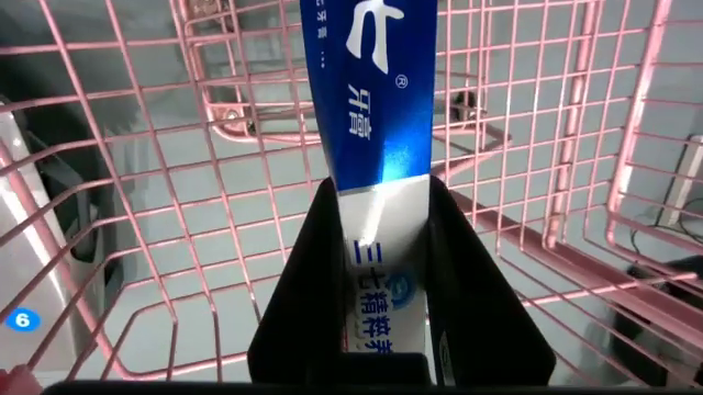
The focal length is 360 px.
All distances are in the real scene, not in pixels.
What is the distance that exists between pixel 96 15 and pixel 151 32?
0.295 feet

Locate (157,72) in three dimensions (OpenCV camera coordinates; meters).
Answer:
(-0.365, -0.245, 0.699)

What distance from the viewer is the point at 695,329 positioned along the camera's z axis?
0.243 metres

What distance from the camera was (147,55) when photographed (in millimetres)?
689

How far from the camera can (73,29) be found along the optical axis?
657mm

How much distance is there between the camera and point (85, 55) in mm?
681

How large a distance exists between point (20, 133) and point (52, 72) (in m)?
0.233

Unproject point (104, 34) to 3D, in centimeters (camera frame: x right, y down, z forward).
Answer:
(-44.8, -30.8, 67.0)

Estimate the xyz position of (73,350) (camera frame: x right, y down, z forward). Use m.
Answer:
(-0.479, 0.267, 0.636)

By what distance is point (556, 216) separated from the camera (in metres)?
0.329

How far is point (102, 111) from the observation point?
0.726m

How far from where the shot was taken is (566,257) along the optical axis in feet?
1.064

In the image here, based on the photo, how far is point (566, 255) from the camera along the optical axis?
32.7 centimetres

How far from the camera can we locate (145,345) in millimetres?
884
